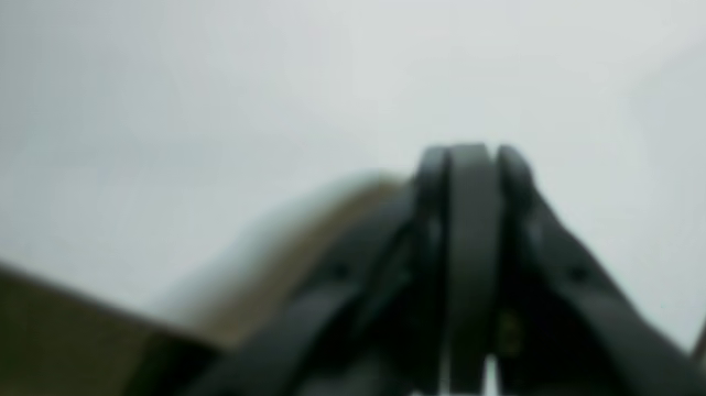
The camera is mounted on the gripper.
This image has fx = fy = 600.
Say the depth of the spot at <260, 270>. 12.7 cm.
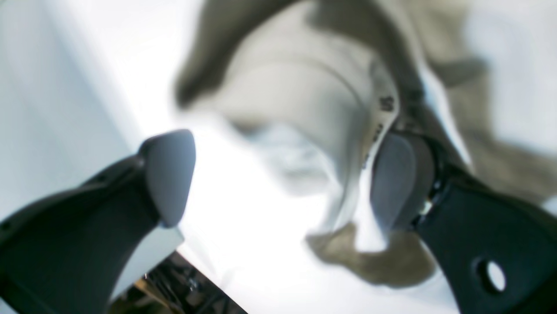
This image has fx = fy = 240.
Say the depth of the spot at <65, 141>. 43.0 cm.
